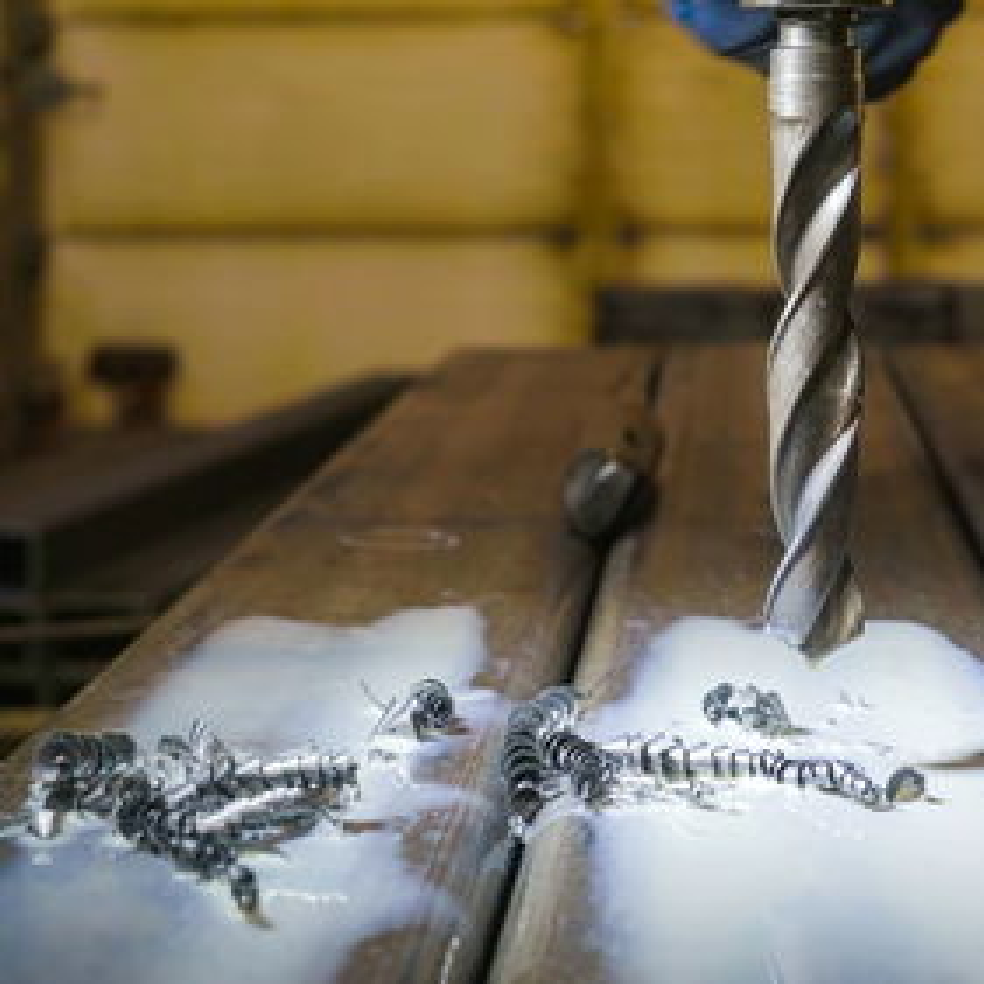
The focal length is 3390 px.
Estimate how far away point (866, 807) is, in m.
0.708
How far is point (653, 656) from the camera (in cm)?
81.6
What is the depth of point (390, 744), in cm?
74.1
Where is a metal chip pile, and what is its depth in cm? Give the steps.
Position in the image: (670, 758)
Edge pixels: (506, 751), (922, 775)
Apparent size = sqrt((922 - 506)^2 + (775 - 751)^2) = 417 px
Real size ≈ 8.9 cm
Depth = focal length * real size / apparent size = 3390 * 8.9 / 417 = 72.4 cm
